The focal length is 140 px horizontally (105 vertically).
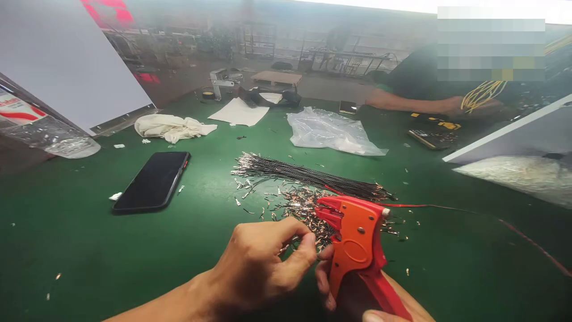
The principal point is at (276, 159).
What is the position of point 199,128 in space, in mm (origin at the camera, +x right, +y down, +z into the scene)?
(-222, -120, 409)

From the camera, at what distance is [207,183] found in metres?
0.289

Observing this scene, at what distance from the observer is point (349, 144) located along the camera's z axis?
1.250ft

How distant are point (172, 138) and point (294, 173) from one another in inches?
13.47

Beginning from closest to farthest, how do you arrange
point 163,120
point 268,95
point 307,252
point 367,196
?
point 307,252
point 367,196
point 163,120
point 268,95

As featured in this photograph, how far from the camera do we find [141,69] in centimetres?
318.7

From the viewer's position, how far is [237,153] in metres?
0.367

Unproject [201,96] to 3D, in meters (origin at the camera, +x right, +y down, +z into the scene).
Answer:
(-0.340, -0.382, 0.644)

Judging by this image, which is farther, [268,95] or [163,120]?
[268,95]

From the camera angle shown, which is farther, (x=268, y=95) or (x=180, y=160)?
(x=268, y=95)

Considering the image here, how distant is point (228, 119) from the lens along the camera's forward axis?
495mm

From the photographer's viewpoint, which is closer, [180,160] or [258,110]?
[180,160]

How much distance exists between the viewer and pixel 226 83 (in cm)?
57.9

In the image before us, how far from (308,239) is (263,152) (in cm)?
28.0

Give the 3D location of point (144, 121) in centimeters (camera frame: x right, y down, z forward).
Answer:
(-33.2, -12.8, 35.6)

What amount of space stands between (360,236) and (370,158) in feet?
1.087

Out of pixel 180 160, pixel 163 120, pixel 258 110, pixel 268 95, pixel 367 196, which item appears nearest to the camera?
pixel 367 196

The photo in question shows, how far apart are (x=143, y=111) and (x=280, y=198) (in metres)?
0.613

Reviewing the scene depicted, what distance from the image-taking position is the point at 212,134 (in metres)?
0.420

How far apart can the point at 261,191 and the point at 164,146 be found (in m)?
0.306

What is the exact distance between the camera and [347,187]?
0.972ft

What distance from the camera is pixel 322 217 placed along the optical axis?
0.170 metres

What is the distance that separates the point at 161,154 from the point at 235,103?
1.345 ft
